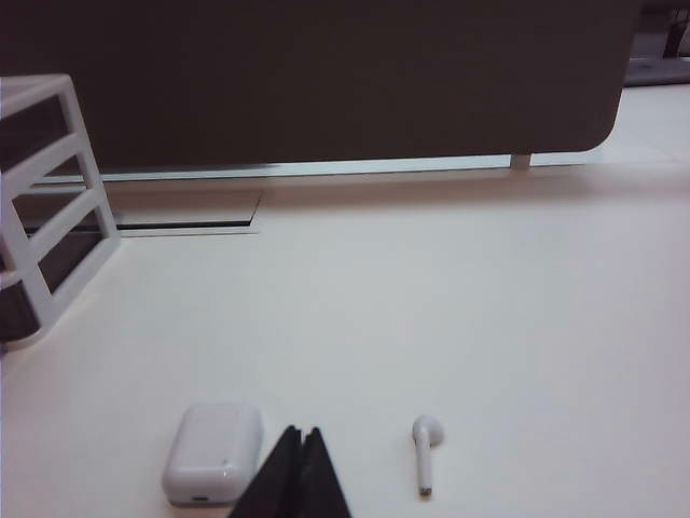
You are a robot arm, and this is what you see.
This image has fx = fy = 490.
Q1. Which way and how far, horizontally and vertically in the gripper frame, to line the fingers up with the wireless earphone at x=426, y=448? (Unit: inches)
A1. 1.8 right and 5.6 down

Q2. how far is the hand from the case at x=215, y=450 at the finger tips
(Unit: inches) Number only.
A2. 6.8

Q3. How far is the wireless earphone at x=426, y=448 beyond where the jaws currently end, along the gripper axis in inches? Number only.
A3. 4.3

